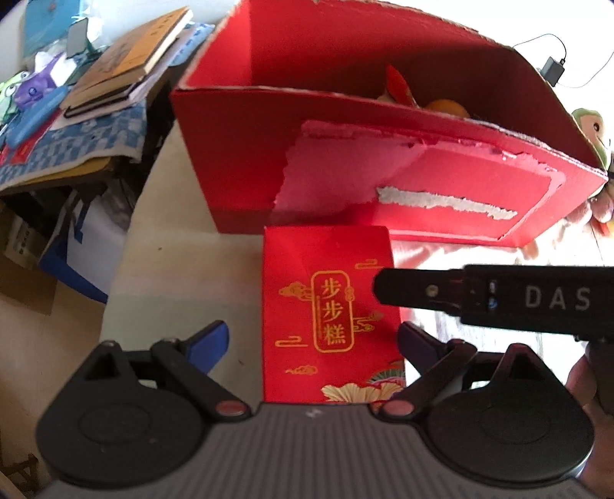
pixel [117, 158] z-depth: 271 millimetres
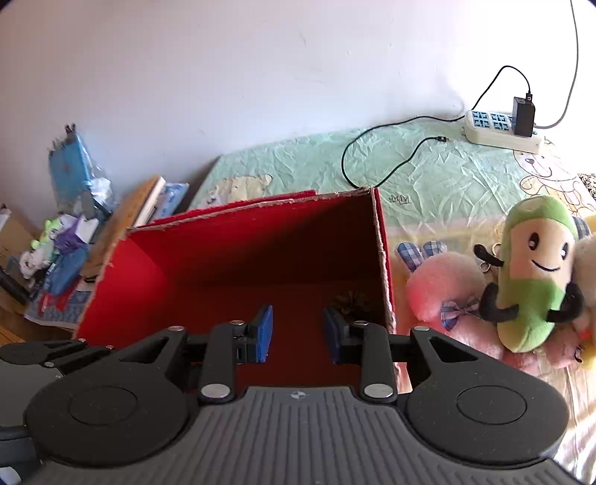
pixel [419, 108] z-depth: 512 millimetres
